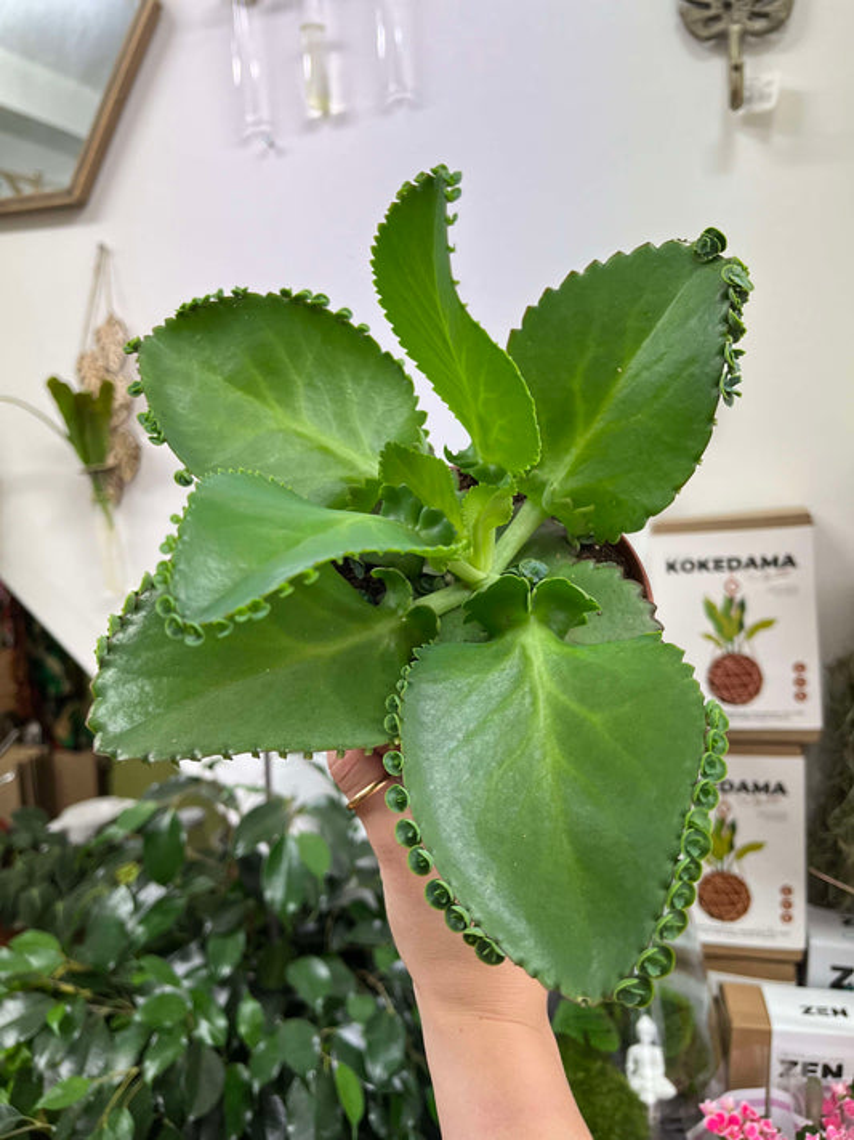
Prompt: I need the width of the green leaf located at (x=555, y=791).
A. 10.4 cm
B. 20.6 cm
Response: A

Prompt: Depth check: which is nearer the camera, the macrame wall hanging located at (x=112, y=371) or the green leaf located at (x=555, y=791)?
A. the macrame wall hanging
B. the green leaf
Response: B

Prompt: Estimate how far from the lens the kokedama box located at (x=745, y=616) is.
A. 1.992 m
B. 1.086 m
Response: B

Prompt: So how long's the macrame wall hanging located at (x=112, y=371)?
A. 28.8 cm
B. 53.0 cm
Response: A

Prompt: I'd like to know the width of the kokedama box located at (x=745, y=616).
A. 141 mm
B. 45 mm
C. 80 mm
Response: A

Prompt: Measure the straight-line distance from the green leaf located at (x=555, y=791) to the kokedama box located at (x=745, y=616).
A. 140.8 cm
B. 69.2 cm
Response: B

